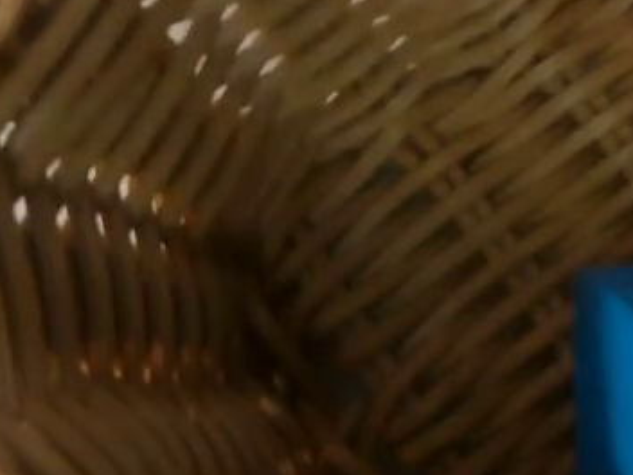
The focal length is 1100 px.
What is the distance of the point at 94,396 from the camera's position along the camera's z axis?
0.394 feet

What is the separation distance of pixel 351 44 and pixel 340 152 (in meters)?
0.017

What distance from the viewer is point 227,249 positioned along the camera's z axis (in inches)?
5.99

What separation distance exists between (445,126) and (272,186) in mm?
27

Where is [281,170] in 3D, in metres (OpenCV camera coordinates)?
(-0.005, -0.009, 0.154)

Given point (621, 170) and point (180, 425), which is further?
point (621, 170)

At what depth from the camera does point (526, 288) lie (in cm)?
15.4

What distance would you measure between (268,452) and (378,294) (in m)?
0.029

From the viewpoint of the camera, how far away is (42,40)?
0.119m

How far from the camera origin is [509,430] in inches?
5.95

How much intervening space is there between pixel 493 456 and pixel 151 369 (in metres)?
0.050

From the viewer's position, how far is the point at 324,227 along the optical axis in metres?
0.158

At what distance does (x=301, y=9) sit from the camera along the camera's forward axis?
0.456 ft

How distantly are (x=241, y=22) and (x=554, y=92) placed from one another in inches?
1.95

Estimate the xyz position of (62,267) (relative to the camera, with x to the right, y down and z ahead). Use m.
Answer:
(-0.028, 0.003, 0.125)

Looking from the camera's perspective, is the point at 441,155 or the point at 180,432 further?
the point at 441,155

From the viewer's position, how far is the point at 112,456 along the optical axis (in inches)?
4.54

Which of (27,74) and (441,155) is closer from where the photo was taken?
(27,74)

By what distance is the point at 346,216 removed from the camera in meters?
0.158

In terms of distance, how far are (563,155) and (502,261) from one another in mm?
18

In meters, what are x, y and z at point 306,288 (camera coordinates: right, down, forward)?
(-0.001, 0.007, 0.156)
